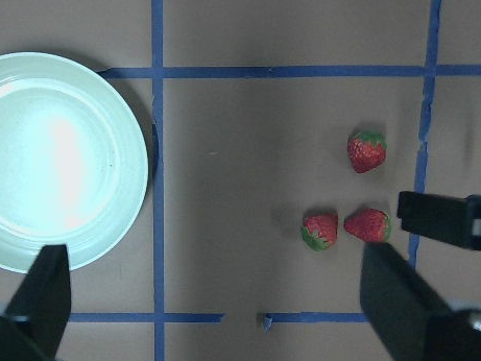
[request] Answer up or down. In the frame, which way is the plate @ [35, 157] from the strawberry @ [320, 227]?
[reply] up
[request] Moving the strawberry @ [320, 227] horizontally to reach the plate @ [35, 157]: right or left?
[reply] left
